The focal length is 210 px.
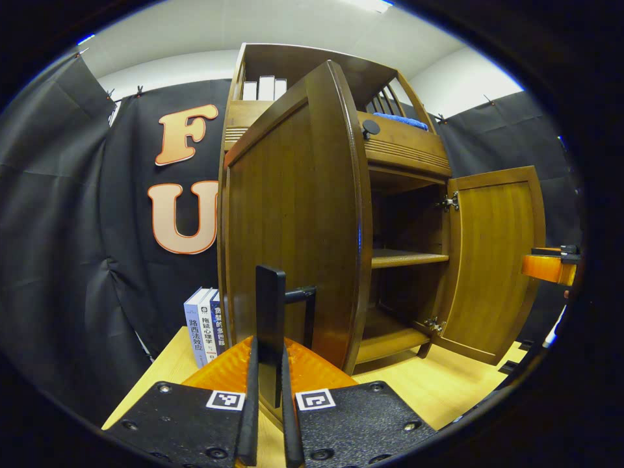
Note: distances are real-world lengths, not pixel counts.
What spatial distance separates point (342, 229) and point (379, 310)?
0.795 metres

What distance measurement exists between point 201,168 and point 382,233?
0.753m

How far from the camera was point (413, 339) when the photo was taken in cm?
50.7

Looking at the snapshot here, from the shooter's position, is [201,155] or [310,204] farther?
[201,155]

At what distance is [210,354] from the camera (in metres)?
0.432

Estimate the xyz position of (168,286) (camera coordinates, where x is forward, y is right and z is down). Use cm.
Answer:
(68.8, -58.6, 25.5)

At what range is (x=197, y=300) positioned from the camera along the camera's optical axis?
444 millimetres

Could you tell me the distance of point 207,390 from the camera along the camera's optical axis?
0.058 meters

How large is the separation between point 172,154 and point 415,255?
0.924 meters

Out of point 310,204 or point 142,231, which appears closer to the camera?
point 310,204

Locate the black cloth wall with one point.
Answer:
(51, 260)

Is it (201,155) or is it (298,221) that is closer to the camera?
(298,221)

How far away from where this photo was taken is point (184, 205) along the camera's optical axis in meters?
0.659

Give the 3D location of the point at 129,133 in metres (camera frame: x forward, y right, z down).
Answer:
(0.549, -0.780, -0.538)

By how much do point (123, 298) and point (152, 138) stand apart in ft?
2.616

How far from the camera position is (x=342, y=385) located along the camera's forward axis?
7.2 cm

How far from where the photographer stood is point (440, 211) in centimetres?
50.9

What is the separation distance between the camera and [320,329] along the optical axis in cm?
13.8
